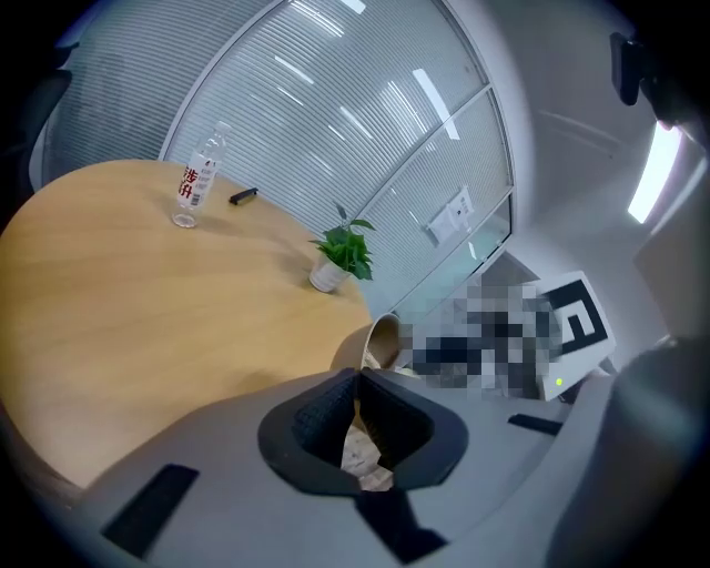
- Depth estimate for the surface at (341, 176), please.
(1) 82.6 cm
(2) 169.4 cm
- 1
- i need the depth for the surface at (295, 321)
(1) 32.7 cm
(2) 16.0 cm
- 1
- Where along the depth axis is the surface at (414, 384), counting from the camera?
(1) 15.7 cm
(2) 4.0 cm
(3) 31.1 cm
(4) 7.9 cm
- 4
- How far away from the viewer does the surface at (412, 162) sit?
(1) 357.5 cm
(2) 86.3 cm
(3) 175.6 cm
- 2
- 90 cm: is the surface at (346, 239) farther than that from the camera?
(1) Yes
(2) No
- 2
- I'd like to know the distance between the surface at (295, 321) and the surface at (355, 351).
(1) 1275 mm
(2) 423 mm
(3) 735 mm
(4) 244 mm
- 4
